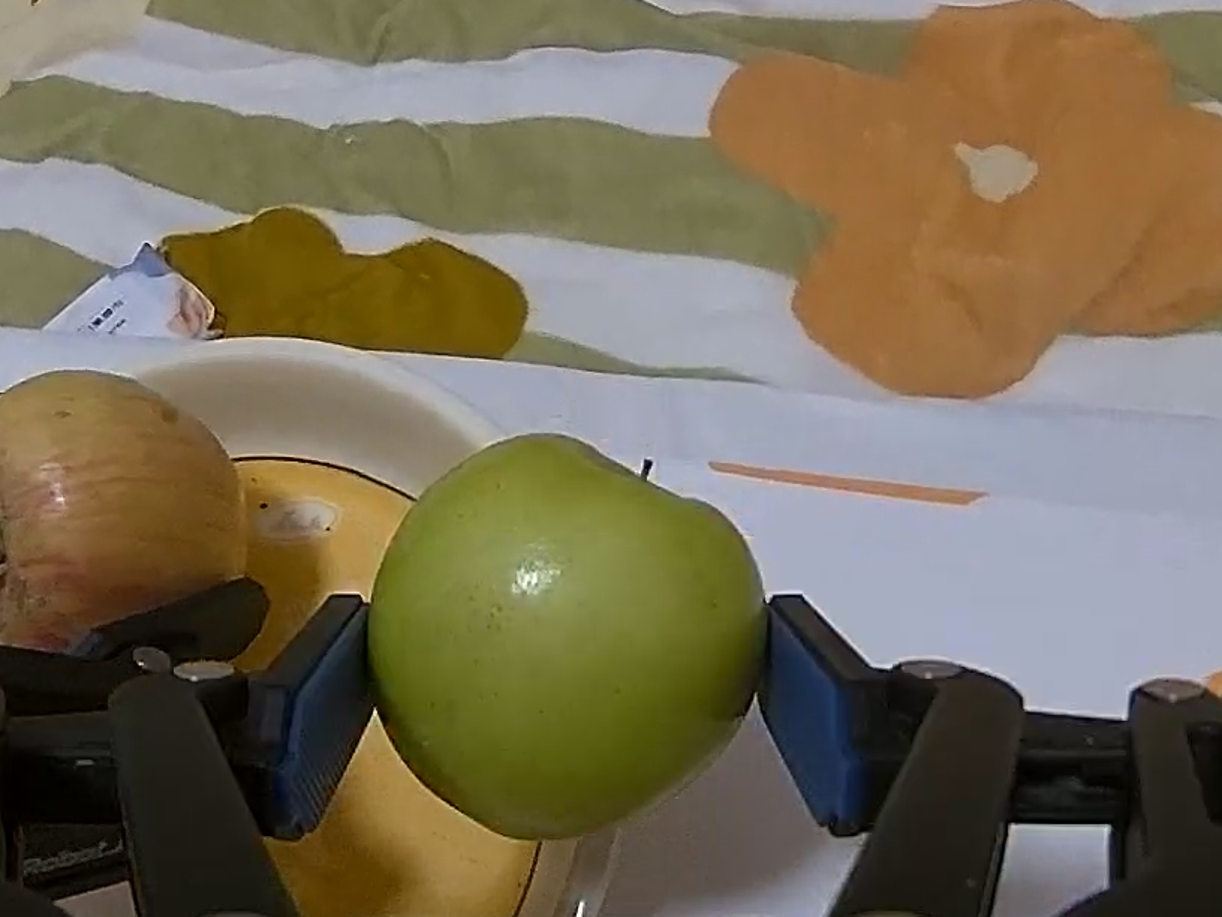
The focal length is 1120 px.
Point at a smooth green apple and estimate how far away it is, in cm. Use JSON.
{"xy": [568, 619], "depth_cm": 12.1}
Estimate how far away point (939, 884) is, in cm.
6.3
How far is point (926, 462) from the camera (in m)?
0.263
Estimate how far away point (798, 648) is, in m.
0.120
